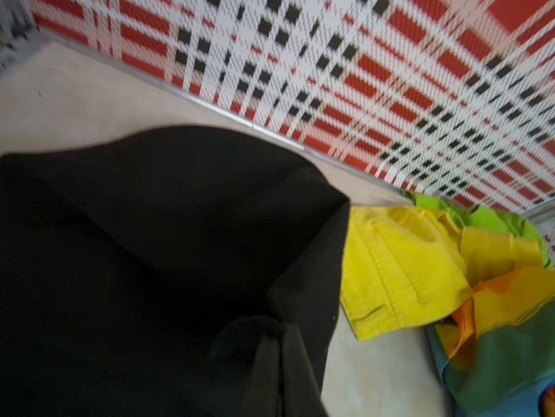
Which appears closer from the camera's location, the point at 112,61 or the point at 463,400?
the point at 463,400

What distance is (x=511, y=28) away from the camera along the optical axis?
1.150 feet

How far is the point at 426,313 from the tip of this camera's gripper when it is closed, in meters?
0.316

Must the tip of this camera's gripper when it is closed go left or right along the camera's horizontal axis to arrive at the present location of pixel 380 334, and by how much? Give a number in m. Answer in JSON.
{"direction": "right", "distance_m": 0.137}

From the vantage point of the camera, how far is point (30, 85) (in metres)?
0.284

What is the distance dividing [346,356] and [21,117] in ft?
1.500

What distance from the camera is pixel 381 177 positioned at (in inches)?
24.45

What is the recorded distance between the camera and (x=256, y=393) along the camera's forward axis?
63 mm

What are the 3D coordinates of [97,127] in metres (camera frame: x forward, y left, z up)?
(0.296, 0.227, 0.095)

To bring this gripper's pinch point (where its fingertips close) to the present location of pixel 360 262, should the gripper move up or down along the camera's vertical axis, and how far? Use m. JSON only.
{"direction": "down", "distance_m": 0.022}

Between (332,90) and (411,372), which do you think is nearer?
(411,372)

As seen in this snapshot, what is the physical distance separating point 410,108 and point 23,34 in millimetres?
649

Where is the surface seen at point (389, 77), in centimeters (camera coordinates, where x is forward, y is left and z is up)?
(41.9, -20.3, 22.1)

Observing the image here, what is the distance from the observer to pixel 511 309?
296 millimetres

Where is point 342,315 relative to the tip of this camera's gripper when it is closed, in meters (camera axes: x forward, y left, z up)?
(0.227, -0.089, -0.087)

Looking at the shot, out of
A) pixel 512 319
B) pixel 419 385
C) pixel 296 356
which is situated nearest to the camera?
pixel 296 356

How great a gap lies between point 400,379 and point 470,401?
76 mm

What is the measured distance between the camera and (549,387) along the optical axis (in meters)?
0.244

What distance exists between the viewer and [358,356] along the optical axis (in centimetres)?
30.3

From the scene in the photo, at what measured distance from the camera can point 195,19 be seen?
0.355 metres

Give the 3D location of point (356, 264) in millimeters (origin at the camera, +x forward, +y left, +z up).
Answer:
(337, -114, -76)

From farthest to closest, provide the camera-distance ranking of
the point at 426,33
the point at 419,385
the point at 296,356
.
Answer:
the point at 426,33, the point at 419,385, the point at 296,356

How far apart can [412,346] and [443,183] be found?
45.2 centimetres

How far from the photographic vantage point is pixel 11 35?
0.332 metres

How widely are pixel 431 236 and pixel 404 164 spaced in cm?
26.6

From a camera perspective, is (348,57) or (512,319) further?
(348,57)

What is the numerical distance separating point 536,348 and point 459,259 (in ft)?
0.477
